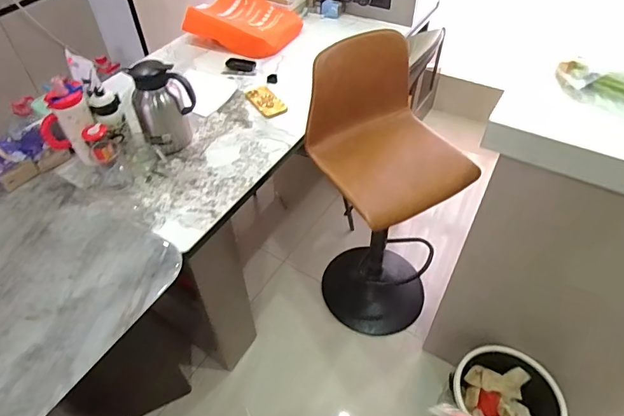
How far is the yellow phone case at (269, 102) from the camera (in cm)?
137.1
